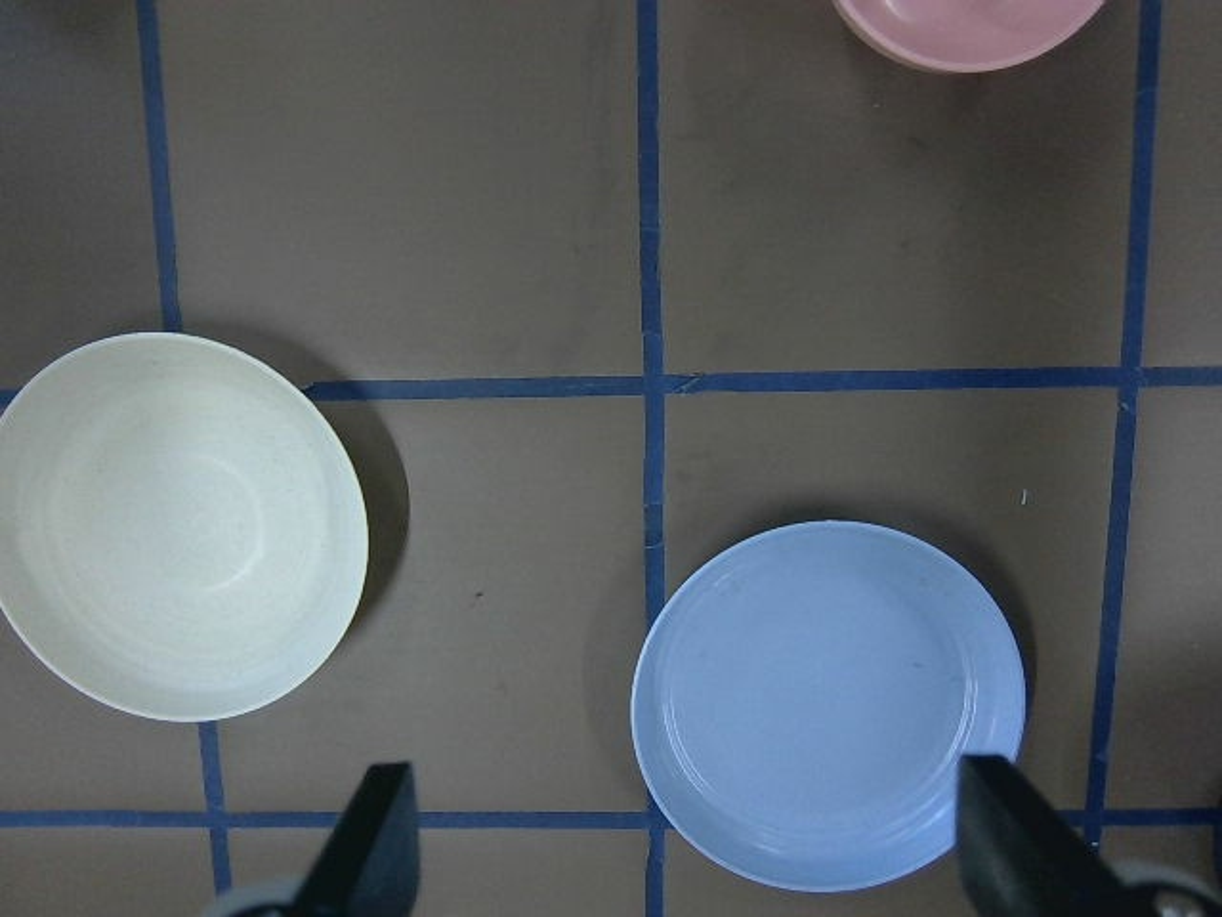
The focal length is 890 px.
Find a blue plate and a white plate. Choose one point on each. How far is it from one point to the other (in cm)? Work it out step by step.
Blue plate: pixel (831, 702), depth ≈ 47.5 cm
White plate: pixel (174, 526), depth ≈ 46.9 cm
Offset in the image plane ≈ 36.1 cm
Depth offset = 47.5 - 46.9 = 0.6 cm
Straight-line distance = sqrt(offset in the image plane^2 + depth offset^2) = sqrt(36.1^2 + 0.6^2) = 36.1 cm
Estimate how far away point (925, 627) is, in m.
0.468
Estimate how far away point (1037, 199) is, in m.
0.437
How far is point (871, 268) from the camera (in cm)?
44.4
